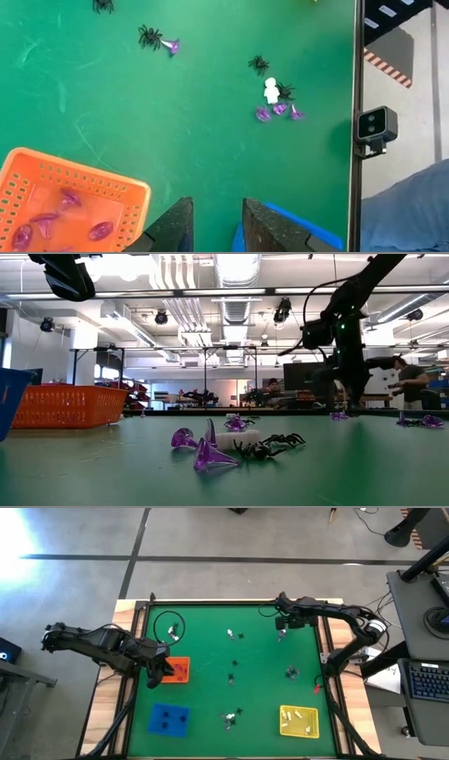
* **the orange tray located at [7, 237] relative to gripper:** 16.4 cm to the left, then 8.4 cm down, then 10.0 cm forward.
